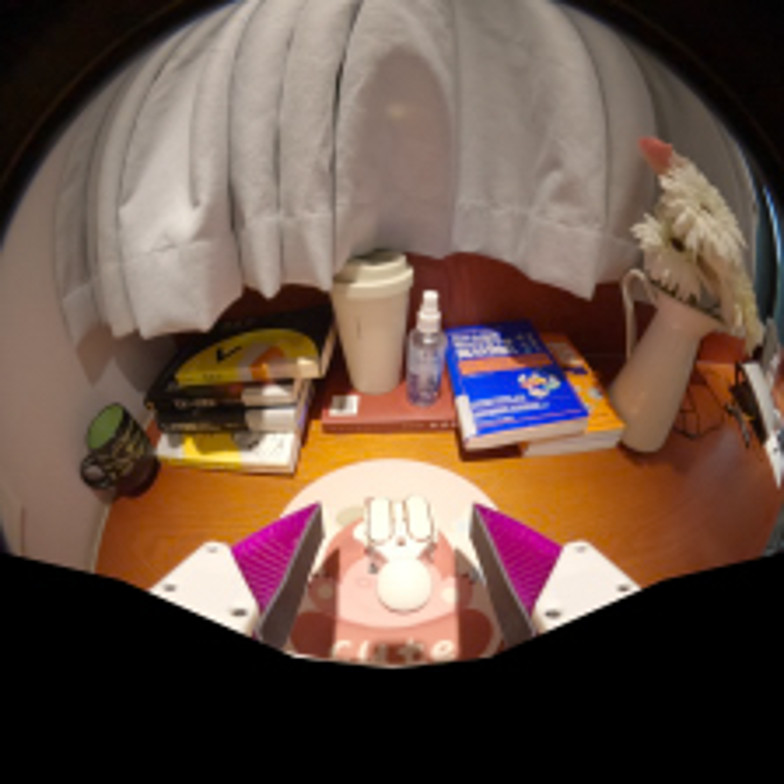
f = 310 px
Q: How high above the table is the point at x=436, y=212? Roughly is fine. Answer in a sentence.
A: Its height is 24 cm.
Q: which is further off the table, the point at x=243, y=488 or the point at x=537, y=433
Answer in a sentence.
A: The point at x=537, y=433 is higher.
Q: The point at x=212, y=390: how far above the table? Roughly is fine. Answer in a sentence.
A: Its height is 8 cm.
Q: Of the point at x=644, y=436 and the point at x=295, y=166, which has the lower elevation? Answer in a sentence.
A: The point at x=644, y=436 is lower.
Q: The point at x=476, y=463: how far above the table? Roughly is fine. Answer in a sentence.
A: Its height is 0 cm.
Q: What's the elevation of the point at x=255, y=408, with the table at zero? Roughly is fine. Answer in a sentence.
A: Its height is 6 cm.
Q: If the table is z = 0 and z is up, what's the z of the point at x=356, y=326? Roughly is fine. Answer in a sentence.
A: It's 13 cm up.
